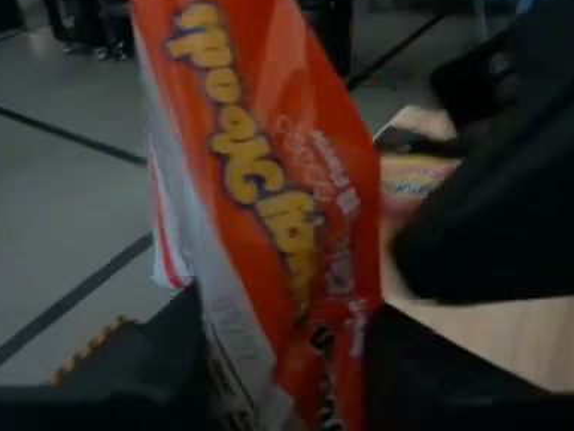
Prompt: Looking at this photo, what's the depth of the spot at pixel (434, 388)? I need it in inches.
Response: Looks like 2.5 inches.

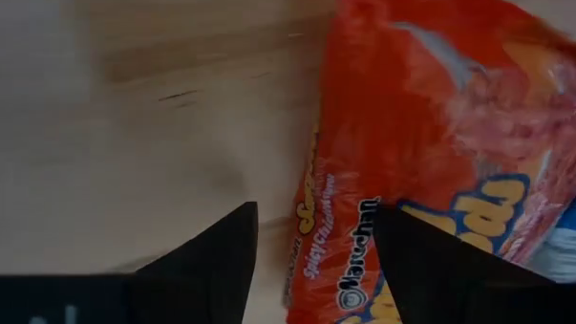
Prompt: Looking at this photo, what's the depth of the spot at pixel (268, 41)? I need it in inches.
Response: Looks like 3.7 inches.

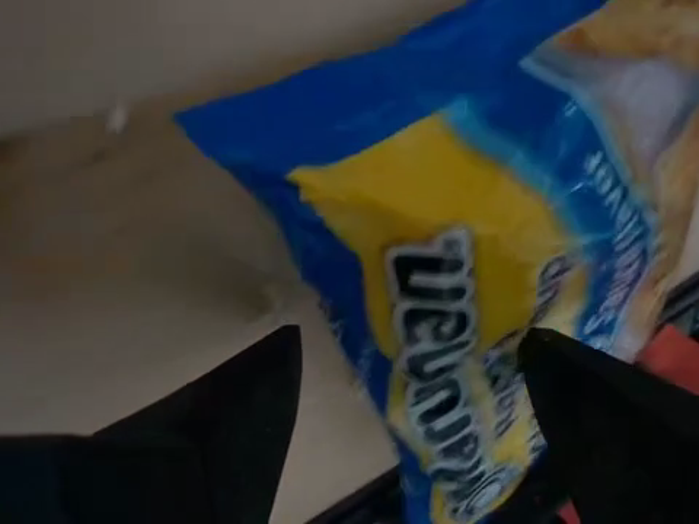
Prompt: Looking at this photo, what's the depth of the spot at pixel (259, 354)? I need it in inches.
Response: Looks like 3.4 inches.

